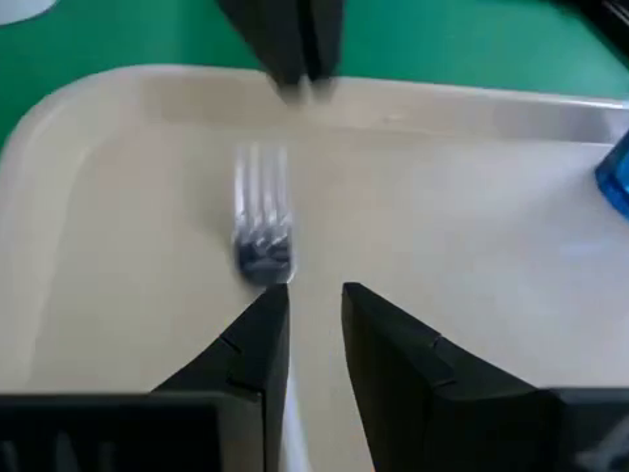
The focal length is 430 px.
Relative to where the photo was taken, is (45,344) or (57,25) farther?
(57,25)

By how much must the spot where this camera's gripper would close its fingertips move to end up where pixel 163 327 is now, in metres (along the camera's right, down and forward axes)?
(-0.059, 0.016, 0.046)

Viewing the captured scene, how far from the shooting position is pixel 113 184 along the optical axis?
193 mm

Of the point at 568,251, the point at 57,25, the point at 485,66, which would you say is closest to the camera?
the point at 568,251

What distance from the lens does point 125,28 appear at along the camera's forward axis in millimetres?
282

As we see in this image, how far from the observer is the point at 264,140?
0.763 ft

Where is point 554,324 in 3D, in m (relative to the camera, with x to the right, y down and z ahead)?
(0.104, 0.038, 0.193)

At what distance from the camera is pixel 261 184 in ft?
0.693

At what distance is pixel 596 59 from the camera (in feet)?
1.262

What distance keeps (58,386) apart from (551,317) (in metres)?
0.199

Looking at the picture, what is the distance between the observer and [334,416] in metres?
0.149

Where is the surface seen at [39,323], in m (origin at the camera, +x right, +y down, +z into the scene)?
(-0.099, 0.032, 0.147)

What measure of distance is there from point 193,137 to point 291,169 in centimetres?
5.6

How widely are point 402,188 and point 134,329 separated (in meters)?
0.149

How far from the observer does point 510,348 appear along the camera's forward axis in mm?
181

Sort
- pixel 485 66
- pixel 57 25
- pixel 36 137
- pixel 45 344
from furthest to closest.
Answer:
pixel 485 66, pixel 57 25, pixel 36 137, pixel 45 344

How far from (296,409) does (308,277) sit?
0.055 m

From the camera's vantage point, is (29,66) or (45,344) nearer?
(45,344)

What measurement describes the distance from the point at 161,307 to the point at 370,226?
103 millimetres

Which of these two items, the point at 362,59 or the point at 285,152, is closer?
the point at 285,152

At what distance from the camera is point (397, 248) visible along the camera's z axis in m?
0.203

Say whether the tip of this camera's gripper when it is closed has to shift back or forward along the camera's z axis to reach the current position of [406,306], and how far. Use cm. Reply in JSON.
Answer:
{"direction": "forward", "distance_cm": 7.4}

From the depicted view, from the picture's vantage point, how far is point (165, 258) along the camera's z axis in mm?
174

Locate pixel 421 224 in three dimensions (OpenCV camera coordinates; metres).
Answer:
(0.052, -0.006, 0.215)

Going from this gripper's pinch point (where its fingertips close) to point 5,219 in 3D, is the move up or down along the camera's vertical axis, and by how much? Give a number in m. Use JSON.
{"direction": "up", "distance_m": 0.024}

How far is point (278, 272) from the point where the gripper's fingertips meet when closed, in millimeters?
73

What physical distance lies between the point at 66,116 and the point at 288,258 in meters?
0.125
